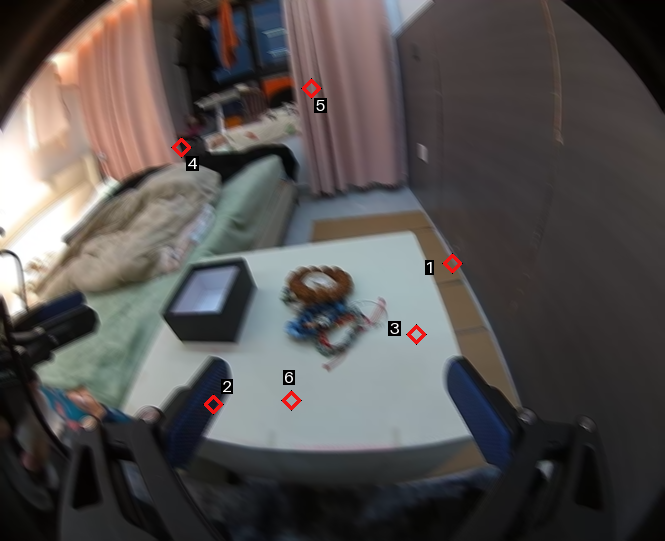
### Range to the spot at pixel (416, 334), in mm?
287 mm.

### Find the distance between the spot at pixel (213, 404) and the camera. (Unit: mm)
86 mm.

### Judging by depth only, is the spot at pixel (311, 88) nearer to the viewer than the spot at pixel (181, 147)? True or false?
True.

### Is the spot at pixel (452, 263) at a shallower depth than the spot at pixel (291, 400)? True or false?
False.

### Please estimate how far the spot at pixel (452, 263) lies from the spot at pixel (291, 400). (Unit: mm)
1020 mm.

